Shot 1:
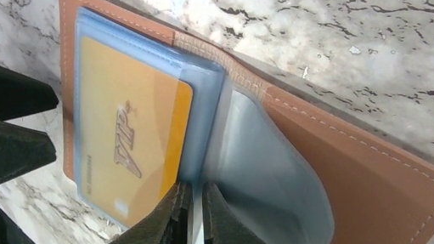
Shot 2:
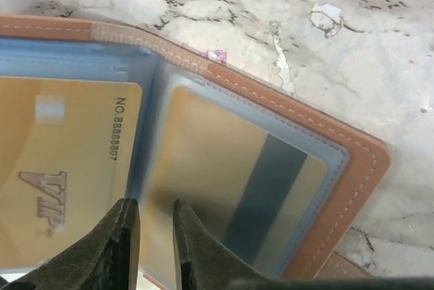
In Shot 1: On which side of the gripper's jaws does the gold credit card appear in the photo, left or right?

left

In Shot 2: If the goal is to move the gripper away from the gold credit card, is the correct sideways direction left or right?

right

